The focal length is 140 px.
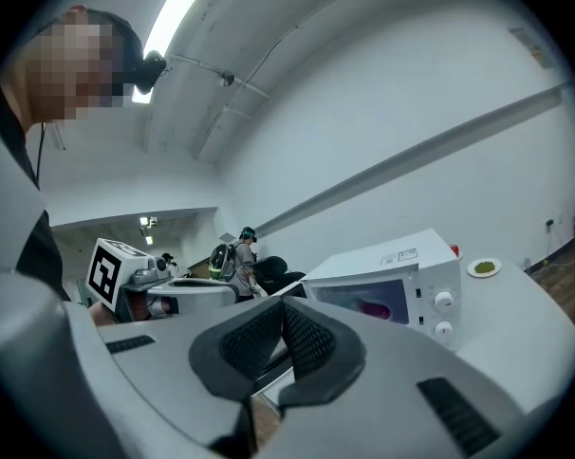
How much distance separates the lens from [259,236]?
2.305 meters

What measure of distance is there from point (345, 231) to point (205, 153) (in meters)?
2.693

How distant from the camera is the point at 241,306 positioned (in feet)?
0.283

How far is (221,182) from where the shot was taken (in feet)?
8.396

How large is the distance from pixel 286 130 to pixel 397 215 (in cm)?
150.8

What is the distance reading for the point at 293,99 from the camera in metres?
1.338

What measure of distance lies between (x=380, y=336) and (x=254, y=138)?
2296 mm

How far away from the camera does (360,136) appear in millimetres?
1051

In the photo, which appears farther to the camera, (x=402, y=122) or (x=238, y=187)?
(x=238, y=187)

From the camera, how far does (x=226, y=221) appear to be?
2401mm

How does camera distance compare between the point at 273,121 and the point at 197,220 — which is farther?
the point at 197,220

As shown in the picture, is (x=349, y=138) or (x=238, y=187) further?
(x=238, y=187)

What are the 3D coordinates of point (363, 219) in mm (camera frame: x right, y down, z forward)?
(743, -95, 1297)

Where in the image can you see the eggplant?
[373, 307]

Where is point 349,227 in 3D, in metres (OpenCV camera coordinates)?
(0.636, -0.023, 1.400)

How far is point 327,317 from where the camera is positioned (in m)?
0.073

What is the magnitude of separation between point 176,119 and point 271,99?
1.461 metres

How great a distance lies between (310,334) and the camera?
0.072m
